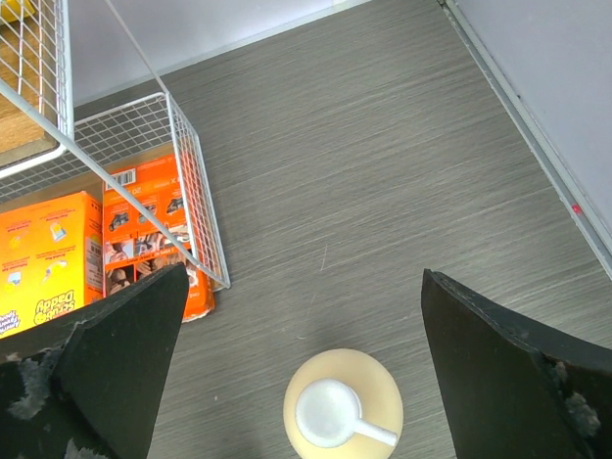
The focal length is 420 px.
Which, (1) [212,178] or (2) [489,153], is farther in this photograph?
(1) [212,178]

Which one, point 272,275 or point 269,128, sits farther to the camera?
point 269,128

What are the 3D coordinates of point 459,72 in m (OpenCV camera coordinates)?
(0.176, -0.179, 0.481)

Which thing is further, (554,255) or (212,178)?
(212,178)

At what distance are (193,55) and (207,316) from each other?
355mm

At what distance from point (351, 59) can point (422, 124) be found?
0.423 feet

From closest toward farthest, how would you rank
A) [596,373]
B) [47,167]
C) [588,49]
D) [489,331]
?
[596,373], [489,331], [588,49], [47,167]

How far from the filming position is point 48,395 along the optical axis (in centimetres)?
7.3

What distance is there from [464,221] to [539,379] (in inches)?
14.21

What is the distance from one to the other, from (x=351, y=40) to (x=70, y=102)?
15.54 inches

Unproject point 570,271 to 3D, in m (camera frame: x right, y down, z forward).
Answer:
(0.241, 0.038, 0.380)

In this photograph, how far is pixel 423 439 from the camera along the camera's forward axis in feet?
1.145

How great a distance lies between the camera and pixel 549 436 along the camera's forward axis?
0.231ft

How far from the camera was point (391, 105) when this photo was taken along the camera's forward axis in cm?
48.0

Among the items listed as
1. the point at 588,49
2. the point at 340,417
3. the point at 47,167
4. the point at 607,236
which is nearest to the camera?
the point at 340,417

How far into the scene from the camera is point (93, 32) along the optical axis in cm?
51.1

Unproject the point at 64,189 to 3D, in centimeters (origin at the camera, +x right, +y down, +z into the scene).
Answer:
(-28.7, -4.8, 50.3)

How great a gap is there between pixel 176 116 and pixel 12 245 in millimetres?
211

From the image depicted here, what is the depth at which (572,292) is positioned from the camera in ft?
1.223

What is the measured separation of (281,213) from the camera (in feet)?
1.478

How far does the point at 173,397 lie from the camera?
0.397 meters

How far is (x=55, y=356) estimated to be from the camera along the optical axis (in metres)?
0.075

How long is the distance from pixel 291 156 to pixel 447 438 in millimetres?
317
